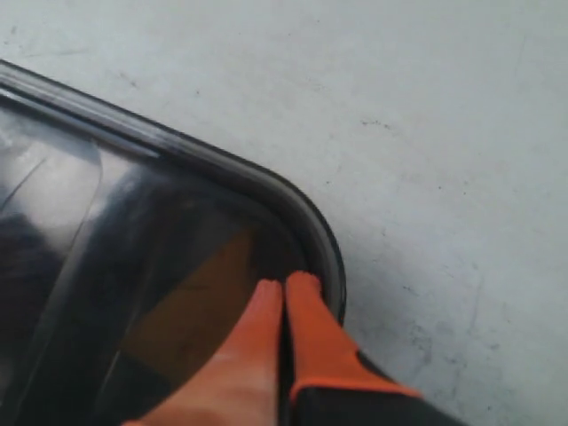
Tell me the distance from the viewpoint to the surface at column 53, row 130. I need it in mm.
196
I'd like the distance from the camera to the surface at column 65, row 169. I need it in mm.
194
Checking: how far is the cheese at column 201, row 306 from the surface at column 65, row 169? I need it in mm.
85
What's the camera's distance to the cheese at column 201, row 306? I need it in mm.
183
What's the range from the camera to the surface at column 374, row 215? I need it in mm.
200
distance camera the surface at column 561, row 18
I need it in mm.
205
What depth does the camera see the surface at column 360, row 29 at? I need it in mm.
209
